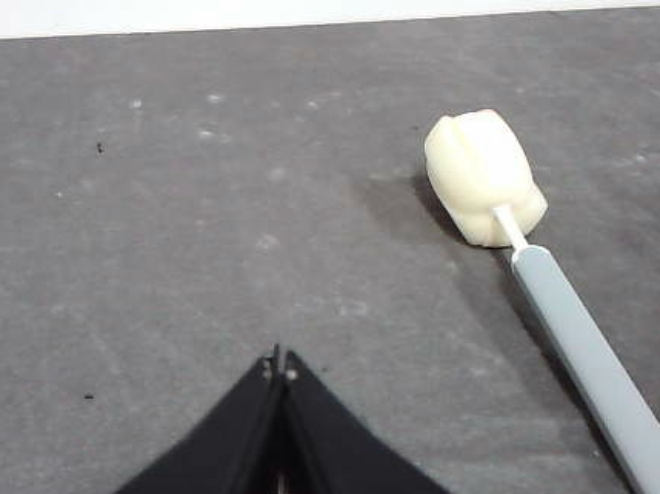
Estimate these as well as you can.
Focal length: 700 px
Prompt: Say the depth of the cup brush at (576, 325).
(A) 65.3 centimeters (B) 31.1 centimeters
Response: B

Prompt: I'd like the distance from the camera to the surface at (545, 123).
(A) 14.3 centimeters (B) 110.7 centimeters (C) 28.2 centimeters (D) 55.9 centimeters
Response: D

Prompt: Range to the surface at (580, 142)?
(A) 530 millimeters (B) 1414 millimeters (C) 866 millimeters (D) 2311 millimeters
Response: A

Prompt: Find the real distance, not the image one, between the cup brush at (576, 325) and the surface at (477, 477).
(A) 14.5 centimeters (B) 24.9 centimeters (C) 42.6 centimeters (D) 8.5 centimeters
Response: D

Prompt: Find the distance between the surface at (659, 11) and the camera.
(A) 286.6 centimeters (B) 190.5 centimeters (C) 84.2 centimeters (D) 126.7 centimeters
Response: C

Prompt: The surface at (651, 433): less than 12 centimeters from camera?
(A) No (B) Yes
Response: A

